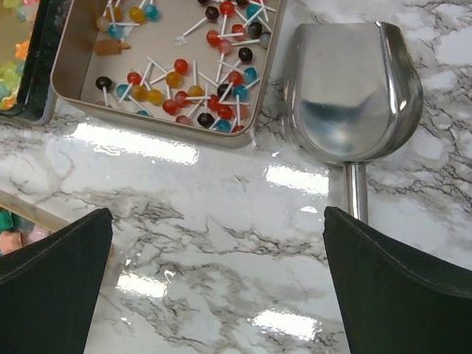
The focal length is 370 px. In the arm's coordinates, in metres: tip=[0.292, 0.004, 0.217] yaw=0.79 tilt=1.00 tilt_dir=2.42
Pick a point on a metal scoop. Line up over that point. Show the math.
Metal scoop: pixel (354, 94)
Going straight down, the gripper lands at: (243, 217)
Offset right in the image ≈ 0.105 m
Offset up in the image ≈ 0.111 m
Image right, in the arm's axes = (cos(yaw), sin(yaw)) = (cos(0.79), sin(0.79)) = (0.704, 0.710)
Image up, in the arm's axes = (-sin(yaw), cos(yaw)) = (-0.710, 0.704)
Move = offset right * image right + offset up * image up = 0.105 * (0.704, 0.710) + 0.111 * (-0.710, 0.704) = (-0.005, 0.153) m
Goal = tip + move = (0.292, 0.004) + (-0.005, 0.153) = (0.287, 0.157) m
Distance to move = sqrt((-0.005)^2 + 0.153^2) = 0.153 m
Lined up already (within 0.02 m)? 0.153 >= 0.02, so no
